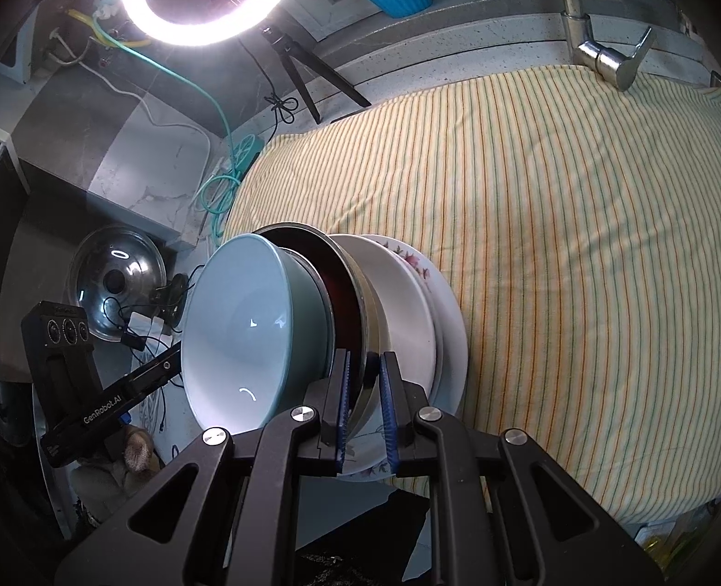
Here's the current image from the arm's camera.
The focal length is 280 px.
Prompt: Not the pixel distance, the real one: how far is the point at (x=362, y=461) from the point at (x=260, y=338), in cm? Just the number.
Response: 10.1

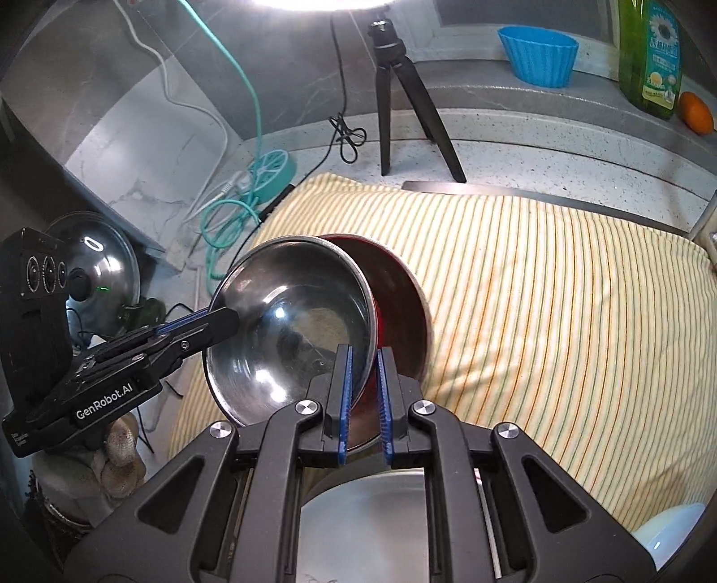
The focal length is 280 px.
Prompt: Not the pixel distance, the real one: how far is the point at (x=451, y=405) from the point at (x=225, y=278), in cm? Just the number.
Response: 17.6

